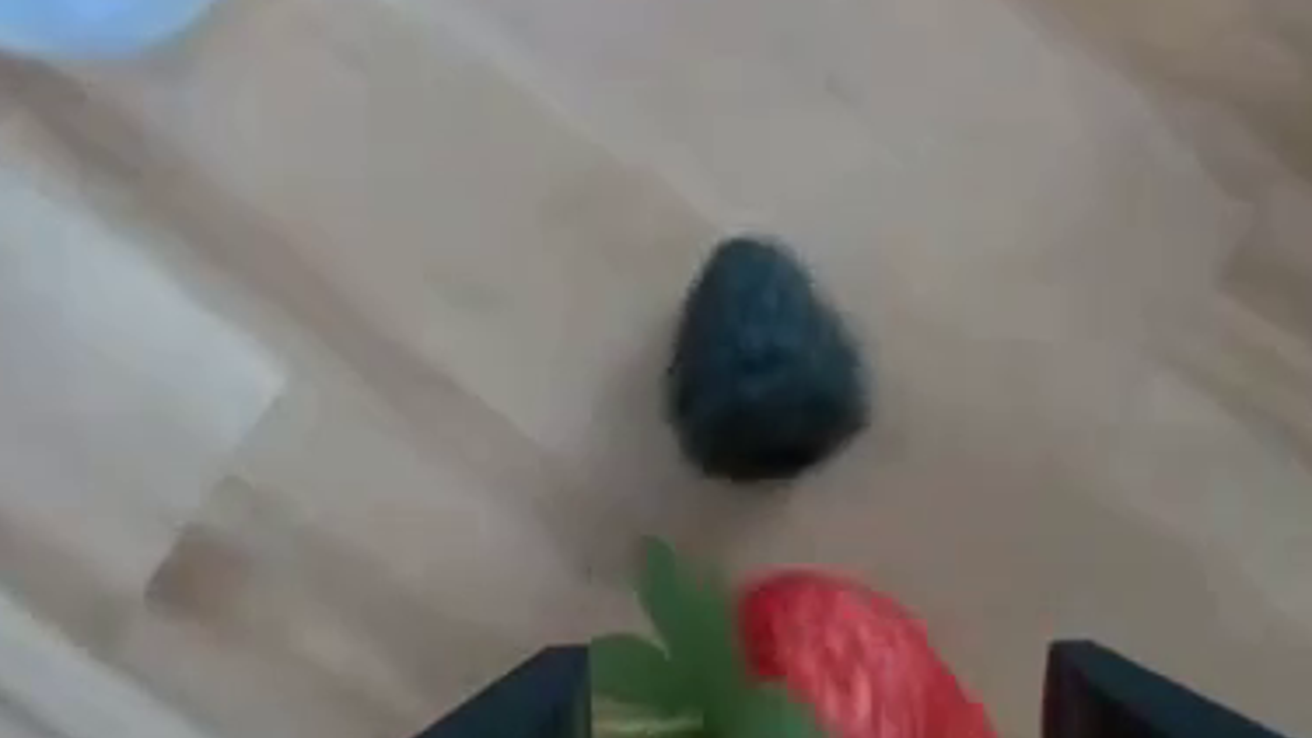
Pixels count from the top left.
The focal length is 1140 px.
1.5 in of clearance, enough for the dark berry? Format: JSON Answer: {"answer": true}
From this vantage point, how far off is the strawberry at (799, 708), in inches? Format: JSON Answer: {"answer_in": 5.0}
